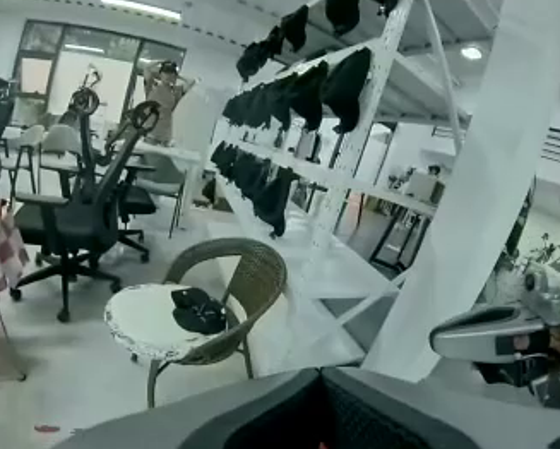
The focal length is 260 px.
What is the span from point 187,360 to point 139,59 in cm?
577.5

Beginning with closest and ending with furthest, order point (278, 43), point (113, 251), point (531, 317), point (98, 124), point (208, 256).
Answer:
point (531, 317)
point (208, 256)
point (278, 43)
point (113, 251)
point (98, 124)

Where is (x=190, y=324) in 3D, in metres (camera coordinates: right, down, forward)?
(-0.310, 0.336, 0.831)

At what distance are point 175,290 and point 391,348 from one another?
91.9cm

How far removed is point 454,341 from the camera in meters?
0.193

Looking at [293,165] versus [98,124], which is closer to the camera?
[293,165]

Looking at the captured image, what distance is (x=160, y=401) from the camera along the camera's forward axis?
0.894 m

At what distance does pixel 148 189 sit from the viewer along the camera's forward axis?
2.234 metres

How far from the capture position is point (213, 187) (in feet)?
8.347

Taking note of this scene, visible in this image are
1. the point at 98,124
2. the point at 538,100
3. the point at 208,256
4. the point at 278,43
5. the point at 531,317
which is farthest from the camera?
the point at 98,124

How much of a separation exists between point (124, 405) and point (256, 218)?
1034mm

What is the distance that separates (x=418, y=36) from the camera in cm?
108.6

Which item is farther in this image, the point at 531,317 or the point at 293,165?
the point at 293,165

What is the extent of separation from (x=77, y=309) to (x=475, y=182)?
1.961 meters

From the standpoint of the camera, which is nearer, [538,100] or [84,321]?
[538,100]

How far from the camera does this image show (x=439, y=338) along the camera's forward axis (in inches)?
8.08

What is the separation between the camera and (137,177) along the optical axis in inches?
84.82

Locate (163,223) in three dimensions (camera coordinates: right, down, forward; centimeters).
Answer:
(-124.1, -2.1, 268.6)

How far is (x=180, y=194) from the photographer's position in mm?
2430

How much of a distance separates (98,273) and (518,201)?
6.818ft

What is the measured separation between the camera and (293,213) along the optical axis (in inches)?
74.40

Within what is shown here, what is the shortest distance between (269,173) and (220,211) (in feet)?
8.110

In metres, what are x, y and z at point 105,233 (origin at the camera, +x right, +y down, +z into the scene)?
(-0.902, 0.035, 1.231)
